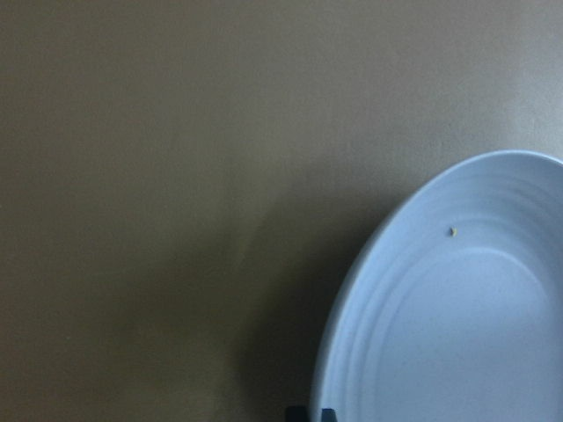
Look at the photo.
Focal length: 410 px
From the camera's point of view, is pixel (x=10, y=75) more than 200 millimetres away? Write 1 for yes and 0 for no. 0
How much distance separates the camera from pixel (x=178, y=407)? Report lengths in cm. 16.8
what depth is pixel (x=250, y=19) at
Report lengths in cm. 18.5
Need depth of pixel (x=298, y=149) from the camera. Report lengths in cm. 19.0
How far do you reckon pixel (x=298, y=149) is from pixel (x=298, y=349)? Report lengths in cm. 9.2
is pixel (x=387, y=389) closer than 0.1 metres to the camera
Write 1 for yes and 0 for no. 0
